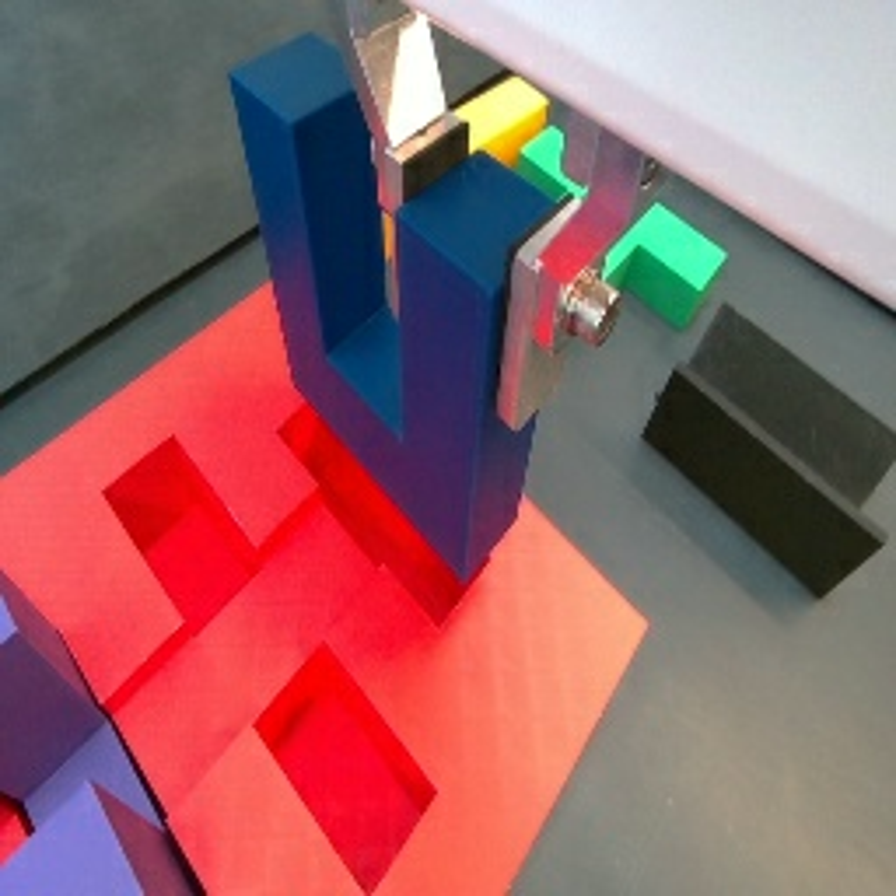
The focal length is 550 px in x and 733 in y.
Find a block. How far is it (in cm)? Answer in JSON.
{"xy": [792, 460], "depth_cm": 28.5}
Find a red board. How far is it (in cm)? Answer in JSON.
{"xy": [299, 719], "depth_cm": 24.0}
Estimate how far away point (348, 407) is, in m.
0.199
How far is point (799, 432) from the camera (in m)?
0.339
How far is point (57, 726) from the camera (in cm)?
18.1
